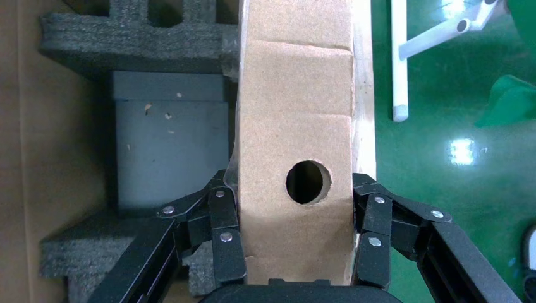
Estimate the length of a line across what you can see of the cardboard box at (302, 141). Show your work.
Physical span ≈ 4.9 cm
Edge pixels: (238, 141), (351, 142)
Span in pixels = √((351 − 238)² + (142 − 141)²) = 113 px
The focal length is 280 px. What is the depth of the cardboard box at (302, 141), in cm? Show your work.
Distance from the camera = focal length × physical span / span in pixels = 280 × 4.9 / 113 = 12.1 cm
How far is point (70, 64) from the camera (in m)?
0.345
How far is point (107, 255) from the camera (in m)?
0.320
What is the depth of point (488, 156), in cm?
140.6
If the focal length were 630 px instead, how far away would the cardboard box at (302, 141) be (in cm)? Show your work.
Distance from the camera = focal length × physical span / span in pixels = 630 × 4.9 / 113 = 27.3 cm
